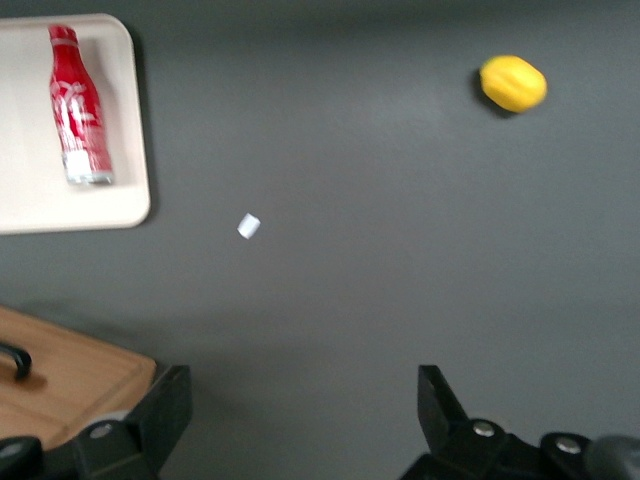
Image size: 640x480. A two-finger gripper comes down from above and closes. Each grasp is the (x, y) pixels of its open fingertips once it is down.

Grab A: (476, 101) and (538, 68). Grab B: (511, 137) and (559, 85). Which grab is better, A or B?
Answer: A

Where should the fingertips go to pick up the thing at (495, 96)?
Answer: [[496, 116], [524, 57]]

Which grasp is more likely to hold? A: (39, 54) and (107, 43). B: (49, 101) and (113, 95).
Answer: B

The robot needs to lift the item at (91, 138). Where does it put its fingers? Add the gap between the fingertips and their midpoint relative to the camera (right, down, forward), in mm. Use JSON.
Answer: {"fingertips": [[57, 137], [119, 129]], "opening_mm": 83, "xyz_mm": [-308, -140, 498]}

